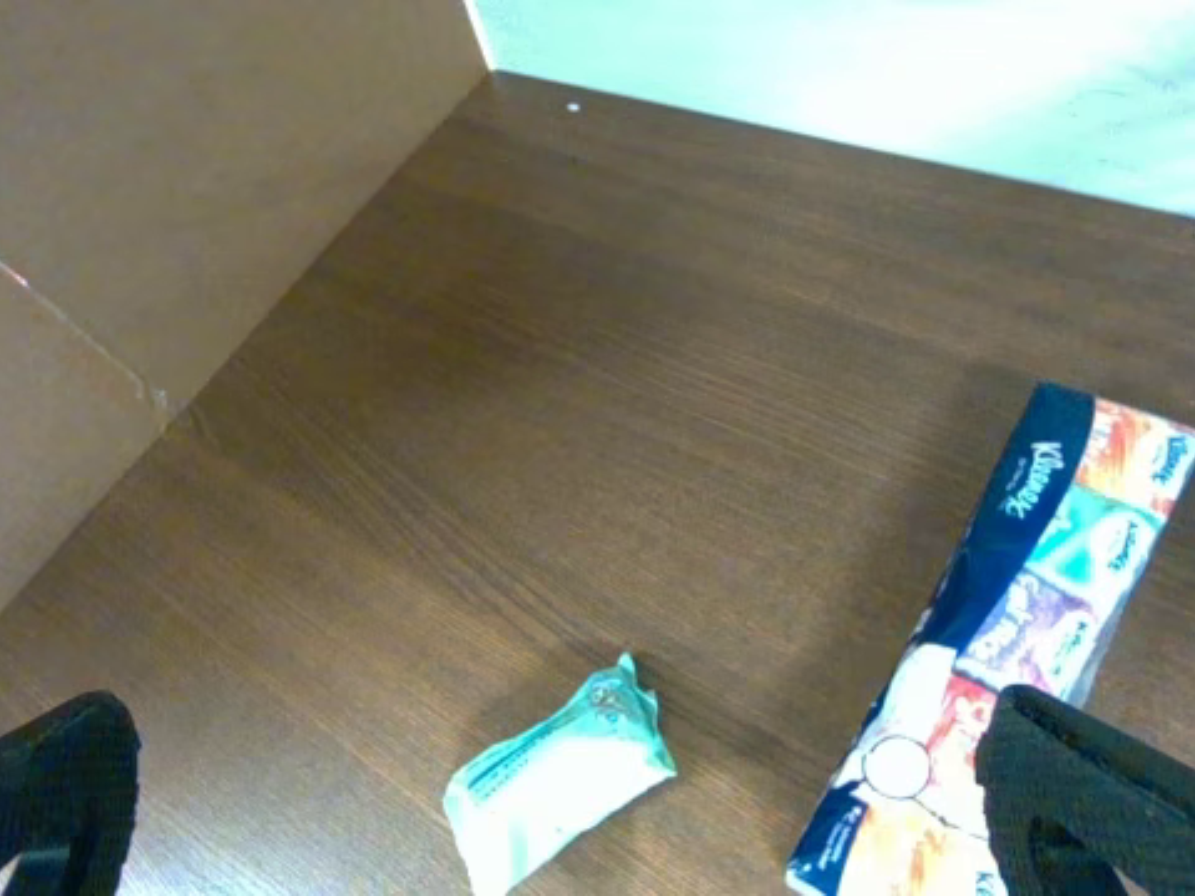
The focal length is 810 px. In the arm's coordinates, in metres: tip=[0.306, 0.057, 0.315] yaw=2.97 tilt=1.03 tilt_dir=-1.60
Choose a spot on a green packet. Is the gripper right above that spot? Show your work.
Green packet: pixel (551, 780)
Going straight down, the gripper lands: below the picture
Offset right in the picture ≈ -0.082 m
Offset up in the picture ≈ 0.046 m
Picture right, in the arm's axes = (cos(yaw), sin(yaw)) = (cos(2.97), sin(2.97)) = (-0.985, 0.171)
Picture up, in the arm's axes = (-sin(yaw), cos(yaw)) = (-0.171, -0.985)
Move = offset right × picture right + offset up × picture up = -0.082 × (-0.985, 0.171) + 0.046 × (-0.171, -0.985) = (0.073, -0.059) m
Goal = tip + move = (0.306, 0.057) + (0.073, -0.059) = (0.379, -0.002) m
Distance to move = √(0.073² + (-0.059)²) = 0.094 m
Lined up (within 0.02 m)? 0.094 ≥ 0.02, so no
